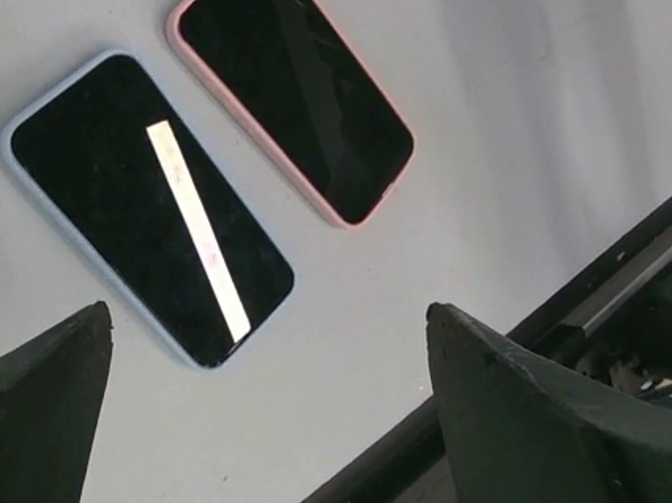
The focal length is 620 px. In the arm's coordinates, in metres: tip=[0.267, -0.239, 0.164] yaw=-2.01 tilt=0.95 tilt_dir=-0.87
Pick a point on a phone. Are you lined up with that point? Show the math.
Phone: at (101, 150)
Spot straight below the gripper: (105, 273)
Offset right in the picture ≈ -0.002 m
Offset up in the picture ≈ 0.053 m
Picture right, in the arm's axes = (cos(yaw), sin(yaw)) = (cos(-2.01), sin(-2.01)) = (-0.425, -0.905)
Picture up, in the arm's axes = (-sin(yaw), cos(yaw)) = (0.905, -0.425)
Move = offset right × picture right + offset up × picture up = -0.002 × (-0.425, -0.905) + 0.053 × (0.905, -0.425) = (0.049, -0.021) m
Target = tip + move = (0.267, -0.239) + (0.049, -0.021) = (0.316, -0.260) m
Distance to move = √(0.049² + (-0.021)²) = 0.053 m
Lined up (within 0.02 m)? 0.053 ≥ 0.02, so no
